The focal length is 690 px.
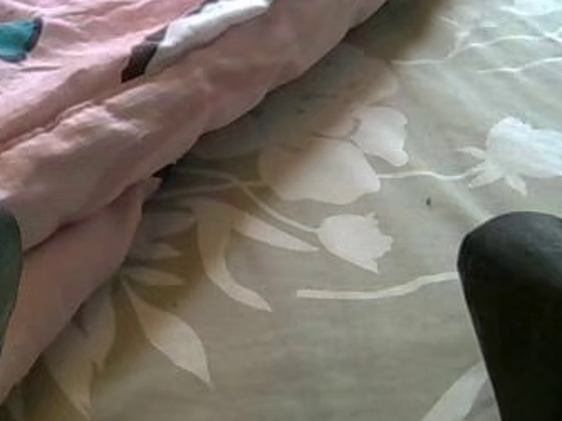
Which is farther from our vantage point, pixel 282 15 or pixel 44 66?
pixel 282 15

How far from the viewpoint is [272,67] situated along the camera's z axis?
0.953 feet

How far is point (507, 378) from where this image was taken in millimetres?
94

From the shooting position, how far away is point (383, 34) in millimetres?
380

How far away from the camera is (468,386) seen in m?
0.256

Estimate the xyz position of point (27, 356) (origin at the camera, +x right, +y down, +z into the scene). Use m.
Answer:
(-0.086, 0.050, 0.219)

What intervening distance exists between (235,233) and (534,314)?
204 millimetres

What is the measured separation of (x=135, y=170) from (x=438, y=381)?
0.448ft

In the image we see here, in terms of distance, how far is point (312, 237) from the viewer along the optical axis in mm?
286

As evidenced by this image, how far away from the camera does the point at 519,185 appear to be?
1.042 feet

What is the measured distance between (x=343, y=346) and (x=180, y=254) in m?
0.075

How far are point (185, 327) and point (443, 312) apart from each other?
101 millimetres

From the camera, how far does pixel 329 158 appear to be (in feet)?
1.036

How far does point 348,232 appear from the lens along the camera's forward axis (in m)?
0.290

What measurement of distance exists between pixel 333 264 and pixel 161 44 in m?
0.111

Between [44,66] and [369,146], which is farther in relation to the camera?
[369,146]

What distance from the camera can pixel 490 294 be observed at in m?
0.096

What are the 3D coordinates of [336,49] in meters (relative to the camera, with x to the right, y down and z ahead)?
(0.029, -0.086, 0.366)

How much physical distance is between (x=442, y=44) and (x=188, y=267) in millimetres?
201

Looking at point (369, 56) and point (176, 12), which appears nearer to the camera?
point (176, 12)

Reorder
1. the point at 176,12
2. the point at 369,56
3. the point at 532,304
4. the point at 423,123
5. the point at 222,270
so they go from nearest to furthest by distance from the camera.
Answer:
the point at 532,304 < the point at 222,270 < the point at 176,12 < the point at 423,123 < the point at 369,56

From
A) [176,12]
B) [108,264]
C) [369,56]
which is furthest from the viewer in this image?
[369,56]

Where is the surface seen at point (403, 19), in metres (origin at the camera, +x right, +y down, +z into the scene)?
(0.068, -0.109, 0.391)
